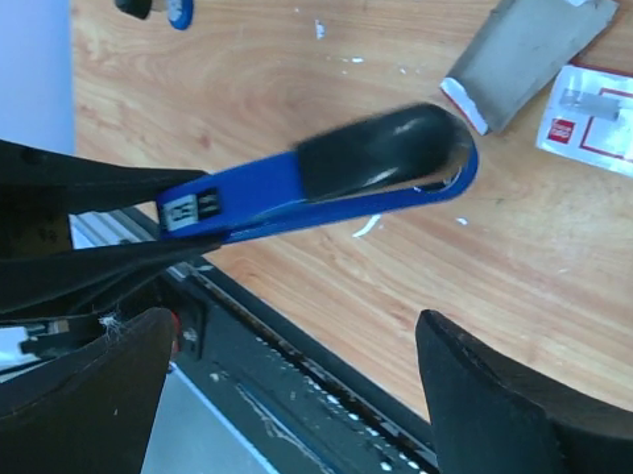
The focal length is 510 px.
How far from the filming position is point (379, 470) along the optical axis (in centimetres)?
37.8

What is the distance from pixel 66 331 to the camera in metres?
0.473

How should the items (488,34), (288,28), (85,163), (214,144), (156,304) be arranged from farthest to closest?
(156,304)
(214,144)
(288,28)
(488,34)
(85,163)

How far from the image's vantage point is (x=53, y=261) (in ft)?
0.665

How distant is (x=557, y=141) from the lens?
0.239m

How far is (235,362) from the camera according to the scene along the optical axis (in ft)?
1.642

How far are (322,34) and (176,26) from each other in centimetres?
19.0

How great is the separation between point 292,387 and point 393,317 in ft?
0.473

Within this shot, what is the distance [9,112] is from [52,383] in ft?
2.430

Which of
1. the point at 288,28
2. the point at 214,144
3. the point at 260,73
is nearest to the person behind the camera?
the point at 288,28

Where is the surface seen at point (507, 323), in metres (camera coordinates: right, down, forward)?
(0.106, 0.048, 0.284)

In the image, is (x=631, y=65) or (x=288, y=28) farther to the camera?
(x=288, y=28)

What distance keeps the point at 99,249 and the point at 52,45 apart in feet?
1.989

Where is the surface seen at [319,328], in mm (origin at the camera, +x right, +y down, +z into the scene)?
(3, 72, 403)

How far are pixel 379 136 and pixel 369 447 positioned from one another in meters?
0.279

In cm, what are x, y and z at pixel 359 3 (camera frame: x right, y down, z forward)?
(2.7, -14.7, 32.7)

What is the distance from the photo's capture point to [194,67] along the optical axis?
0.476 metres

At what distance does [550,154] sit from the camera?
0.253 m

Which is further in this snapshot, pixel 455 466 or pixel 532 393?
pixel 455 466

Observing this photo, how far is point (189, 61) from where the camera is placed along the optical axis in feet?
1.582

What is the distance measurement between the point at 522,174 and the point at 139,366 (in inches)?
8.57

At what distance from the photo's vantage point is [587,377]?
255 mm
